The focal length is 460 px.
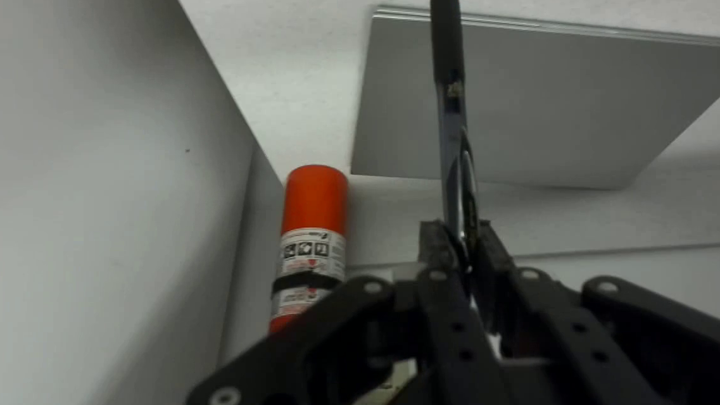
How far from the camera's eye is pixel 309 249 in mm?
564

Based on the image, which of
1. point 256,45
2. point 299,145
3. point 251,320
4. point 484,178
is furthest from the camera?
point 251,320

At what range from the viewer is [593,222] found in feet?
2.072

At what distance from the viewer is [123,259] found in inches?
19.57

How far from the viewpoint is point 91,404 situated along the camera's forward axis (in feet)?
1.491

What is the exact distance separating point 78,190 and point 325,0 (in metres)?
0.289

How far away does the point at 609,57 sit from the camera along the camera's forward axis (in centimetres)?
43.1

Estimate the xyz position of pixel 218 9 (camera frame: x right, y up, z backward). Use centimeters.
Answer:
(-12.2, 16.8, -40.3)

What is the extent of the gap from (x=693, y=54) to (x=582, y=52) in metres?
0.105

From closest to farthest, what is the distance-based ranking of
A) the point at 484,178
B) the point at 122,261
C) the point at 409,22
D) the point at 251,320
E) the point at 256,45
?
the point at 409,22 → the point at 256,45 → the point at 122,261 → the point at 484,178 → the point at 251,320

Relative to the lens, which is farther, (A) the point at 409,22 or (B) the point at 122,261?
(B) the point at 122,261

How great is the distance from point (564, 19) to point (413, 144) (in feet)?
0.683

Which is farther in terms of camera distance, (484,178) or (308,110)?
(484,178)

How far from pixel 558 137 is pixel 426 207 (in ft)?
0.673

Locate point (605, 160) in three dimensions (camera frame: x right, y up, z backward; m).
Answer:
(0.308, 0.053, -0.577)

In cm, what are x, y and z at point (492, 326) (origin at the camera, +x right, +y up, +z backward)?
(4.0, -3.7, -13.9)

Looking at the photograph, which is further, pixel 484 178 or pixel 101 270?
pixel 484 178

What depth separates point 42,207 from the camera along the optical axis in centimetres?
40.7

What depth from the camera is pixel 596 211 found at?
0.636 m

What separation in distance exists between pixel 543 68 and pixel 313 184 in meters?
0.301

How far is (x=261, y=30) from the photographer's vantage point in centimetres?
42.0

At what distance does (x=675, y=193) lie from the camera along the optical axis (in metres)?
0.638

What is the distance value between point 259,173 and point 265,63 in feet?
1.056
